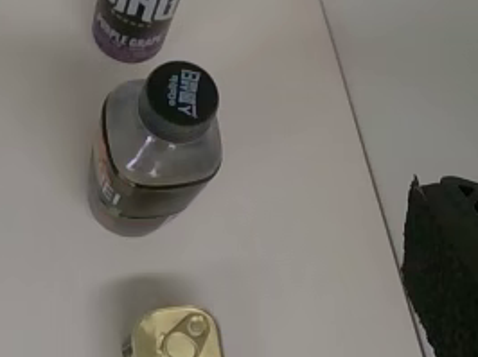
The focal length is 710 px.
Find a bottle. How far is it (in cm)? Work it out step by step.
Location: (155, 156)
Endpoints: (94, 148), (220, 148)
Size in the image = 220 - 94 = 126 px
Real size ≈ 7.3 cm
Depth = focal length · real size / size in the image = 710 · 7.3 / 126 = 41.1 cm
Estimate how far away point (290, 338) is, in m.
0.499
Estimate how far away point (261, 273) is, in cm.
51.2
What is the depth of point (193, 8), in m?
0.583
